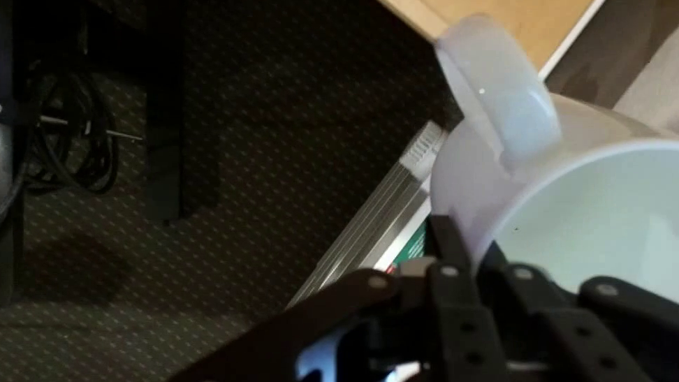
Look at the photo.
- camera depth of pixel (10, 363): 126.0 centimetres
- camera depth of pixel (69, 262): 122.3 centimetres
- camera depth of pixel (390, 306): 11.8 centimetres
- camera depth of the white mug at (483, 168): 16.2 centimetres
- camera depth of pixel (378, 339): 12.0 centimetres
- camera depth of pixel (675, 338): 10.1 centimetres
